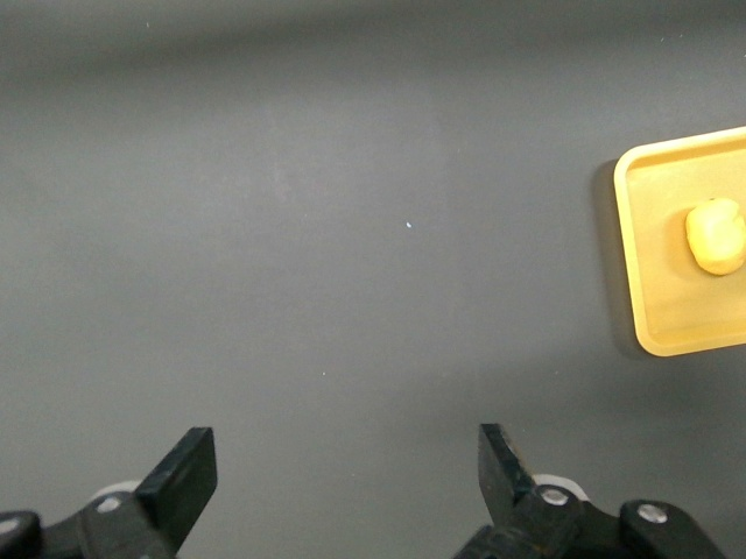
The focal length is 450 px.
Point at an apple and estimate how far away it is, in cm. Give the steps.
Pixel: (716, 227)
Edges: (715, 198), (715, 274)
Span in pixels = 274 - 198 = 76 px
True span ≈ 9.2 cm
Distance = focal length · true span / span in pixels = 450 · 9.2 / 76 = 54.5 cm
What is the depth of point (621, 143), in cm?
57.4
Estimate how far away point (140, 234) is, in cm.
59.8
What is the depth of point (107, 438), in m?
0.618
